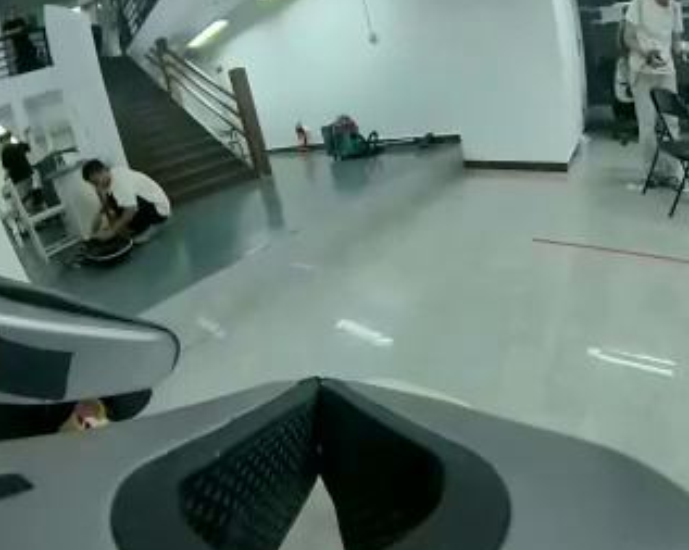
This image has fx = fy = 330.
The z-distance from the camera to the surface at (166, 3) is three hundred twenty centimetres.
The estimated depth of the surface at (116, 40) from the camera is four hundred forty-nine centimetres.
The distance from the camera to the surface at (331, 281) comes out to one hundred eighty-one centimetres.
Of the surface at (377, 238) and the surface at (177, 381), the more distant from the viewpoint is the surface at (377, 238).
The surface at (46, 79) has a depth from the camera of three hundred sixty centimetres.
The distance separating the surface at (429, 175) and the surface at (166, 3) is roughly four hundred twenty-eight centimetres.
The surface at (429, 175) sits two hundred sixty-eight centimetres from the camera.
